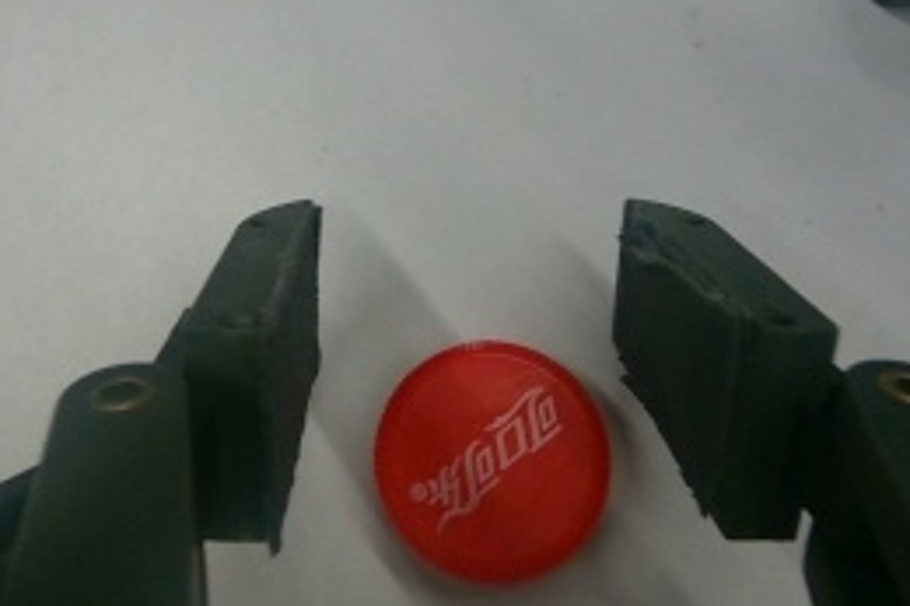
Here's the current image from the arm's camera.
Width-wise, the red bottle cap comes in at 3.0 centimetres.
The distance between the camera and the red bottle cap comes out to 9.7 centimetres.
